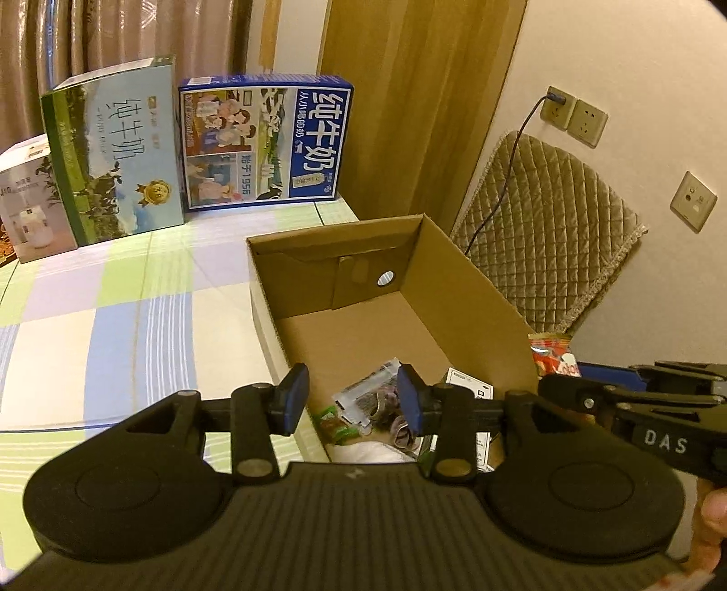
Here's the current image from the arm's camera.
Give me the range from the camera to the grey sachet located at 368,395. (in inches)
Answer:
12.7 in
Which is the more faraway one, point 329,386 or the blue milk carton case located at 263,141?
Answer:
the blue milk carton case located at 263,141
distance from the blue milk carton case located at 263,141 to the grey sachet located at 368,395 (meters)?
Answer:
0.415 m
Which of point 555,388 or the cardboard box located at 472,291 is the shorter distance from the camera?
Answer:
point 555,388
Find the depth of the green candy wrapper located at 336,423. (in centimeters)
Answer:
30.8 cm
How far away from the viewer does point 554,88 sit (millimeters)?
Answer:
582 mm
